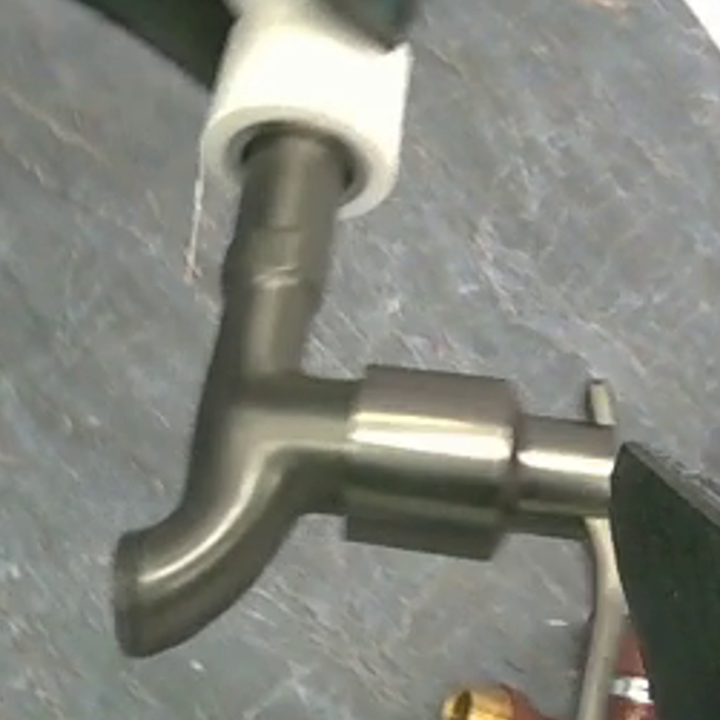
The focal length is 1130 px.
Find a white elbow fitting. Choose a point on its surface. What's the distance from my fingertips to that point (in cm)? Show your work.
Where the fingertips would meet: pixel (290, 472), depth ~ 14.9 cm
White elbow fitting: pixel (299, 67), depth ~ 20.3 cm
Ahead = object depth - fingertip depth = 20.3 - 14.9 = 5.4 cm
Right of the fingertips ~ 0.1 cm
Down from the fingertips ~ -6.6 cm
Total distance = sqrt(ahead**2 + right**2 + down**2) = sqrt(5.4**2 + 0.1**2 + (-6.6)**2) = 8.5 cm
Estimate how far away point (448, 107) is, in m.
0.527
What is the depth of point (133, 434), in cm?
37.7
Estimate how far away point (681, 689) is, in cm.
12.3
